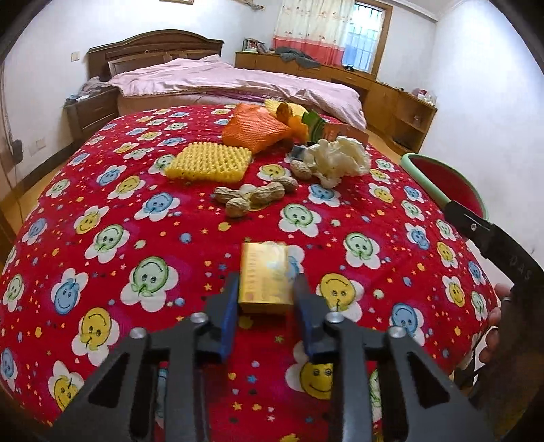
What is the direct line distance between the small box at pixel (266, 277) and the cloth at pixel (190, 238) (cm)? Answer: Approx. 6.6cm
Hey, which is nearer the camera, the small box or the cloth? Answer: The small box
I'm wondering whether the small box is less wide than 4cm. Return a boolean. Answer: True
